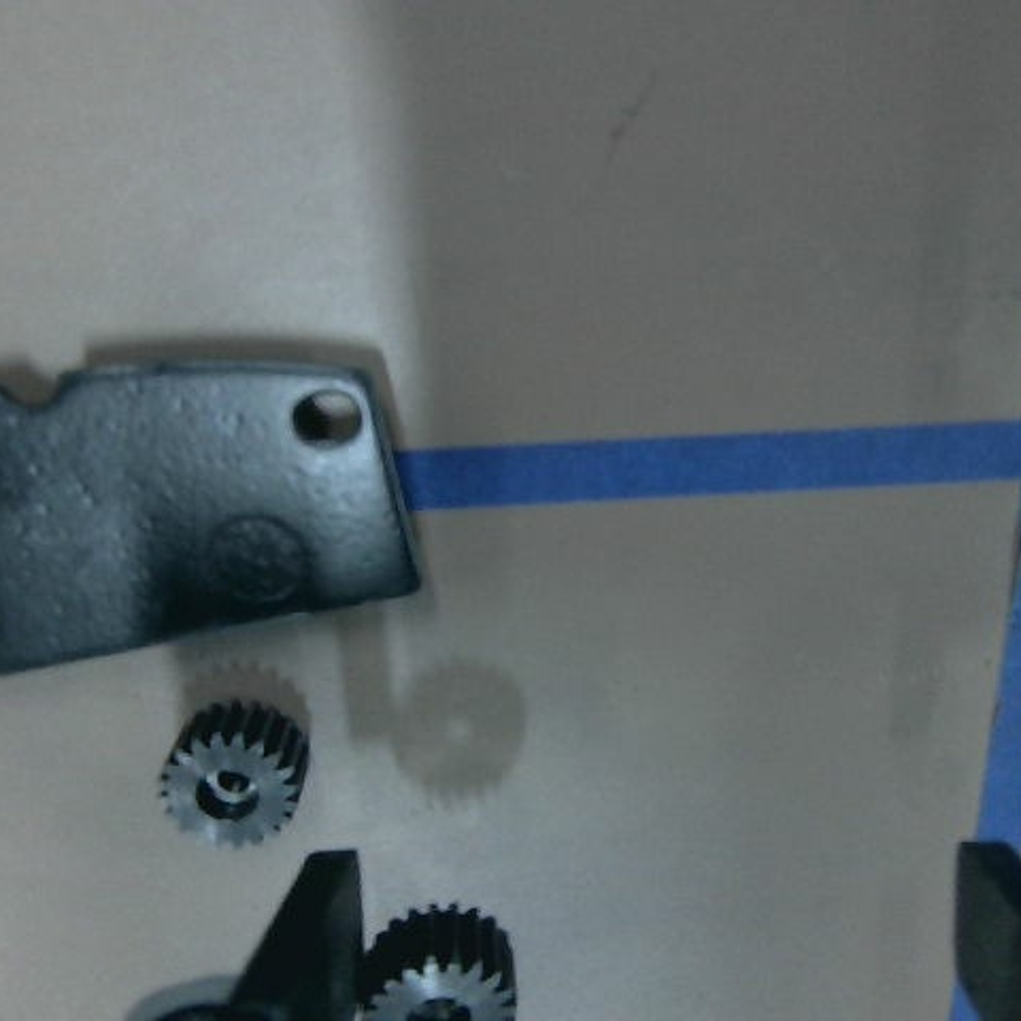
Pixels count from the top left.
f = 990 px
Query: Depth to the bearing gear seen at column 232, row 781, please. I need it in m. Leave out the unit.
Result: 0.159
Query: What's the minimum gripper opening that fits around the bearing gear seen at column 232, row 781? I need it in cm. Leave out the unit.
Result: 2.0
